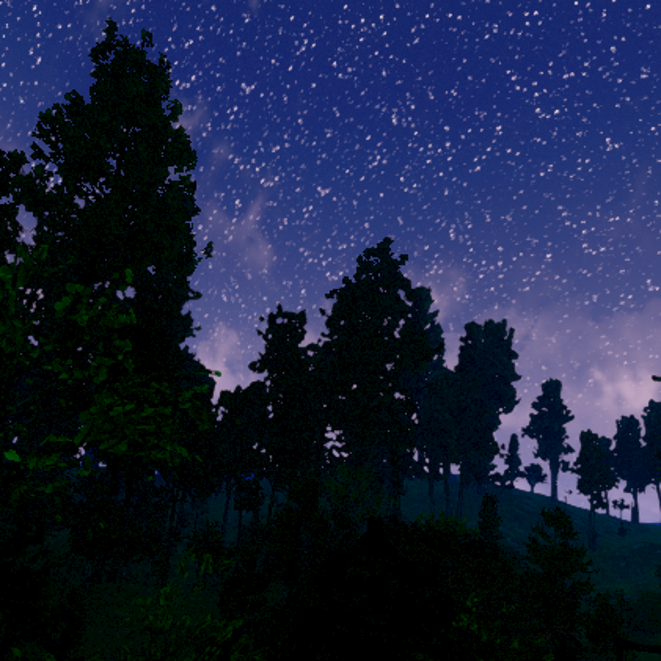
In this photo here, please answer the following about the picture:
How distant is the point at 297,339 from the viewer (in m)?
70.8

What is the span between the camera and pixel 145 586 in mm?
47681

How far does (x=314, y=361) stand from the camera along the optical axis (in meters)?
77.4

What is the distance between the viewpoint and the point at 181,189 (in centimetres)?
5373

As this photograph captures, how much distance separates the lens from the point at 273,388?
69.2 m

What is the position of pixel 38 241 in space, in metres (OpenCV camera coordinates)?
(-24.22, -7.41, 39.86)

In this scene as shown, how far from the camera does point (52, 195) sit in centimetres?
4295

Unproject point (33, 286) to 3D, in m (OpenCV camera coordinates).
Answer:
(-39.48, -5.91, 63.25)

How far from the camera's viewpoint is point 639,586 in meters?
80.2

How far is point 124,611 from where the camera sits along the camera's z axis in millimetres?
32846

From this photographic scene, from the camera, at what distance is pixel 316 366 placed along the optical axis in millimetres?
71851
